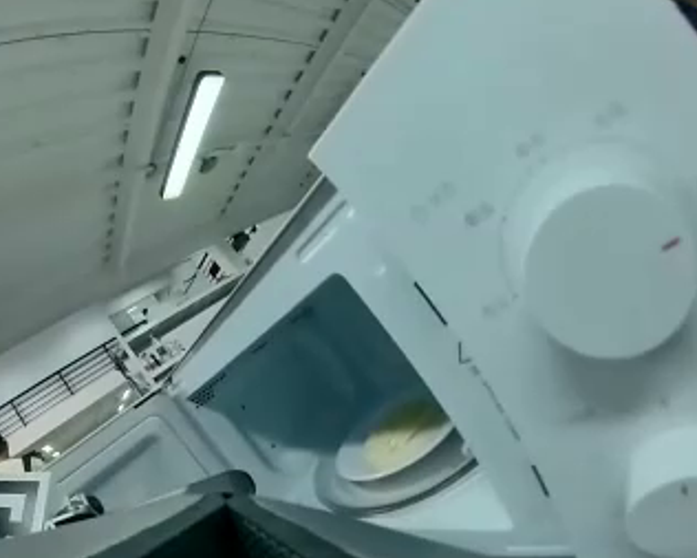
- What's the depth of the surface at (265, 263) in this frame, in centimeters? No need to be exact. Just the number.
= 18
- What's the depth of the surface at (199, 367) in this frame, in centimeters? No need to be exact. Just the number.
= 27
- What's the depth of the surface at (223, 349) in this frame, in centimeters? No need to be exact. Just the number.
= 23
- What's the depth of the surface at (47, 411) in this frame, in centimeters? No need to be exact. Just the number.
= 287
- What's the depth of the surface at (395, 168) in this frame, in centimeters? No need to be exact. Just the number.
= 9
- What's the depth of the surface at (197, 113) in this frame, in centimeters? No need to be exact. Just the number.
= 201
